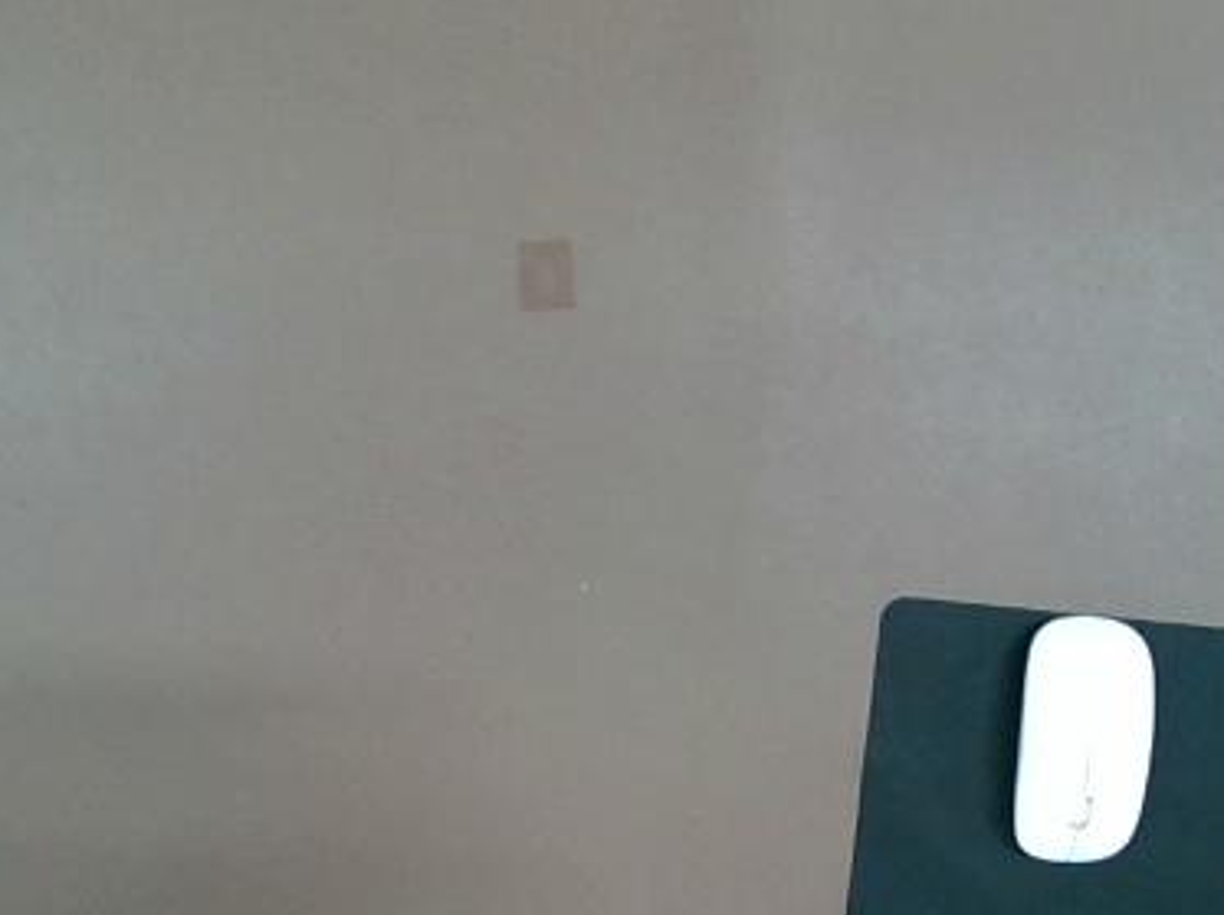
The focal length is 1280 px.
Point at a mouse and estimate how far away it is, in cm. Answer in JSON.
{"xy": [1084, 726], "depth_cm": 56.1}
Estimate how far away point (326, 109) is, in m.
0.543
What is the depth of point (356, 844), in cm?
58.3
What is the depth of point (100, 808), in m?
0.580
